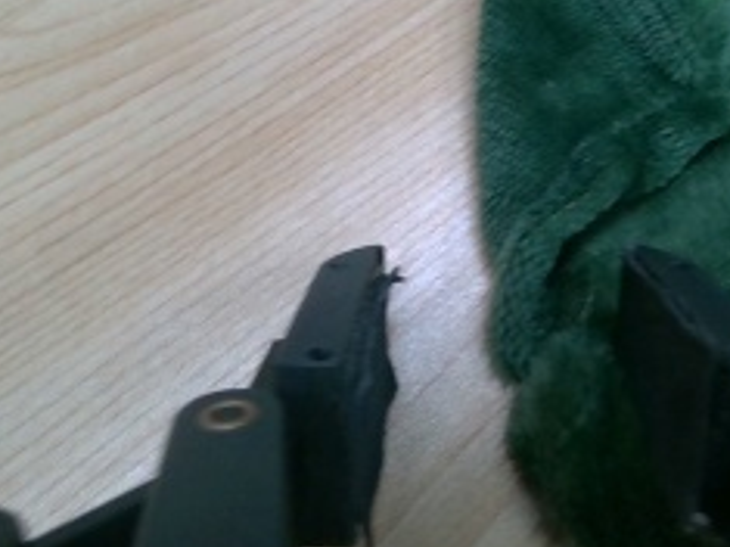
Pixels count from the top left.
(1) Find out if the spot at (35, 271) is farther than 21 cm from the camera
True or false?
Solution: false
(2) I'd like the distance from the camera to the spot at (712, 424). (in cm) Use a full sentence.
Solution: Relative to the camera, the spot at (712, 424) sits at a depth of 6.6 cm.
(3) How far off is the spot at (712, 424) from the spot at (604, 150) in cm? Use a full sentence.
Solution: The vector from the spot at (604, 150) to the spot at (712, 424) has a length of 4.7 cm.
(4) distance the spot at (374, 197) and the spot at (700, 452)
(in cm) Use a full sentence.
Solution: A string stretched from the spot at (374, 197) to the spot at (700, 452) would measure 6.8 cm.
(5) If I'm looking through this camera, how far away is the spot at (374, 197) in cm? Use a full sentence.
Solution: The estimated depth of the spot at (374, 197) from the camera is 11.7 cm.
